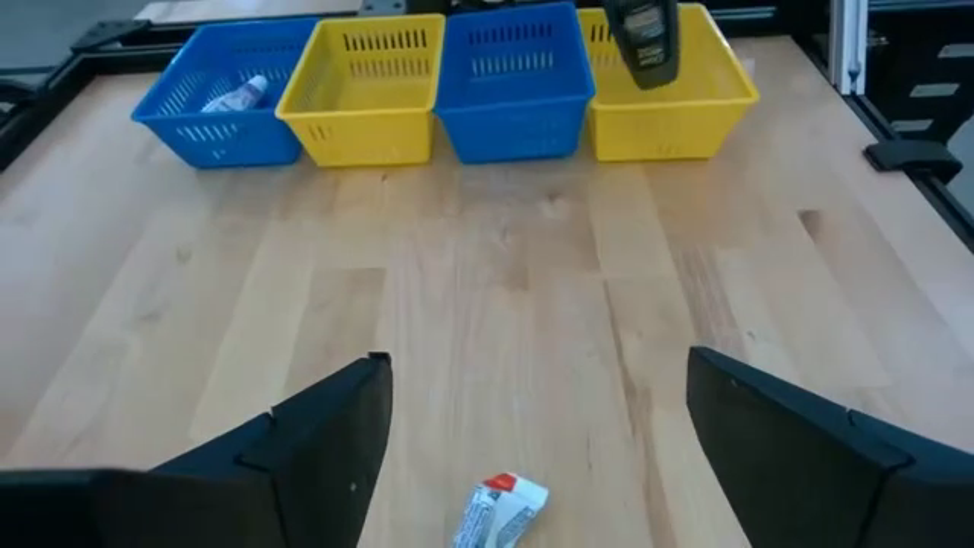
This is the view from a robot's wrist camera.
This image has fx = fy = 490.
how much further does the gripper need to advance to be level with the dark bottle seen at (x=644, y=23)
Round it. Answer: 11 in
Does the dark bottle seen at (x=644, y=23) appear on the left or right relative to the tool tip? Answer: right
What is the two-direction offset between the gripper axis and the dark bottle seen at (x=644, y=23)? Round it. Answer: right by 4 in / up by 4 in
